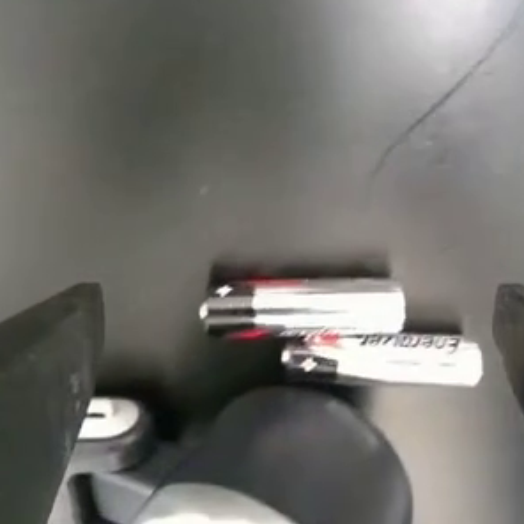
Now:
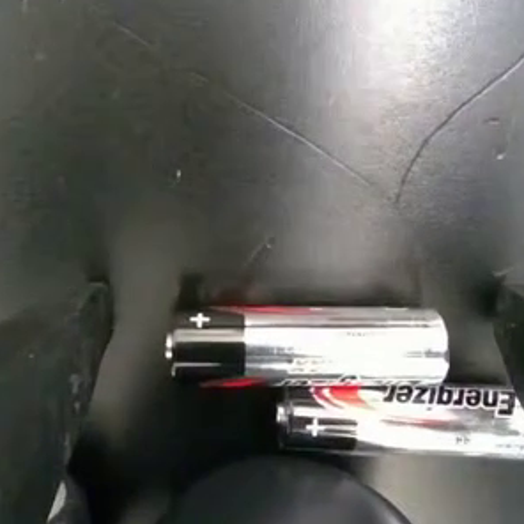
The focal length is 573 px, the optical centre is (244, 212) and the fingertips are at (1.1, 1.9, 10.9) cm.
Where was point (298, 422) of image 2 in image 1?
[296, 361]
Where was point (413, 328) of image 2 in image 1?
[378, 293]
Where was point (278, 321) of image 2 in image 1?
[279, 291]
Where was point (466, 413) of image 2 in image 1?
[421, 353]
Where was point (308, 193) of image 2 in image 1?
[301, 197]
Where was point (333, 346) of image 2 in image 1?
[320, 307]
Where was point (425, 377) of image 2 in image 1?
[387, 328]
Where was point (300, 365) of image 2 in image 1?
[295, 321]
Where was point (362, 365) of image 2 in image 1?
[341, 320]
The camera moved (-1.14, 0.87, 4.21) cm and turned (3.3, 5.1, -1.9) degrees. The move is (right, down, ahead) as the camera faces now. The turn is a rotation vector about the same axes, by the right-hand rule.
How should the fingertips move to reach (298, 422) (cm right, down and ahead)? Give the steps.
In image 1: (296, 361)
Lens distortion: small
With the camera's turn undone = (296, 361) rotated by (-3.3, -5.1, 1.9) degrees = (240, 397)
Shift in x = 240 − 298 = -58 px
Pixels from centre = 240 − 244 = -4 px
Depth = (focal length × move right − pixels from centre × move ahead) / shift = (573 × (-1.14) − (-4) × 4.21) / (-58) = (-653.22 − (-16.84)) / (-58) = -636.38 / (-58) = 11.0 cm
Right of the camera = (x − centre x) × depth / focal length = (298 − 244) × 11.0 / 573 = 1.0 cm
Down from the camera = (y − centre y) × depth / focal length = (422 − 212) × 11.0 / 573 = 4.0 cm
Offset = (right, down, depth) − fingertips = (1.0, 4.0, 11.0) − (1.1, 1.9, 10.9) = (-0.1, 2.1, 0.1) cm
Is that point where the fingertips would close? no
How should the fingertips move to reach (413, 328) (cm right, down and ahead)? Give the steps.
In image 1: (378, 293)
Lens distortion: small
With the camera's turn undone = (378, 293) rotated by (-3.3, -5.1, 1.9) degrees = (323, 329)
Shift in x = 323 − 413 = -90 px
Pixels from centre = 323 − 244 = 79 px
Depth = (focal length × move right − pixels from centre × move ahead) / shift = (573 × (-1.14) − 79 × 4.21) / (-90) = (-653.22 − 332.59) / (-90) = -985.81 / (-90) = 11.0 cm
Right of the camera = (x − centre x) × depth / focal length = (413 − 244) × 11.0 / 573 = 3.2 cm
Down from the camera = (y − centre y) × depth / focal length = (328 − 212) × 11.0 / 573 = 2.2 cm
Offset = (right, down, depth) − fingertips = (3.2, 2.2, 11.0) − (1.1, 1.9, 10.9) = (2.1, 0.3, 0.1) cm
Is that point where the fingertips would close? maybe
